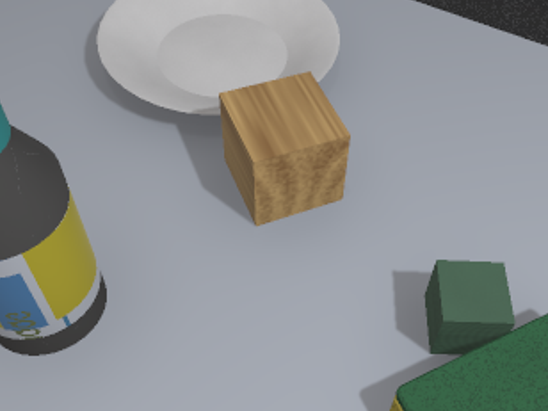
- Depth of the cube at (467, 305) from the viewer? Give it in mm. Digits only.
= 272
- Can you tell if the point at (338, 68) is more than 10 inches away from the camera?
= Yes
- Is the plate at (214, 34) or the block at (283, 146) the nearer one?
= block
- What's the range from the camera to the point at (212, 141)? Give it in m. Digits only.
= 0.372
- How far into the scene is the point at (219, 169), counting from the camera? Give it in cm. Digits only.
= 35.9
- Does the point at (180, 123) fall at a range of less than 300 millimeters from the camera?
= No
